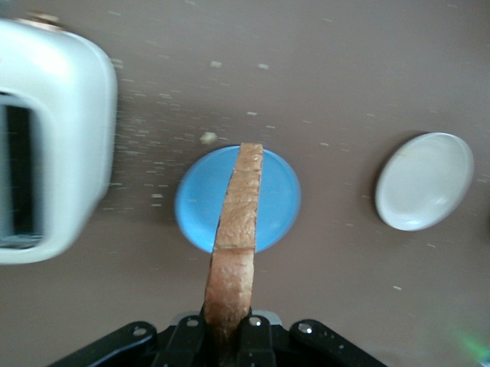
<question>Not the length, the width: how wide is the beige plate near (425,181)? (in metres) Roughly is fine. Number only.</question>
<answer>0.20</answer>
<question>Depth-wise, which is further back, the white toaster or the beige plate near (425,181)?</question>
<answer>beige plate</answer>
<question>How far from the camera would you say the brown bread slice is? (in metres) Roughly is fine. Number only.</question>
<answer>0.14</answer>
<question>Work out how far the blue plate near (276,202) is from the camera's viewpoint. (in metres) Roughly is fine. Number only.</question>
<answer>0.51</answer>
